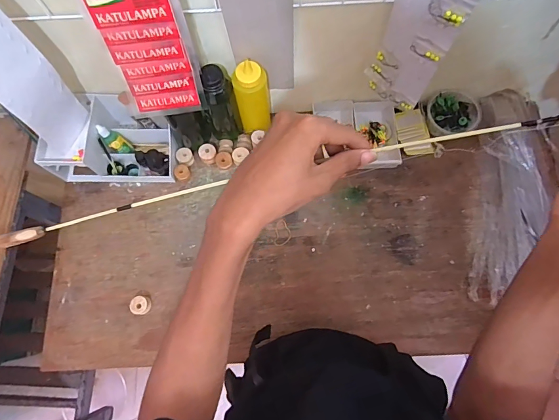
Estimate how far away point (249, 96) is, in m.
0.638
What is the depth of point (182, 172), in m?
0.738
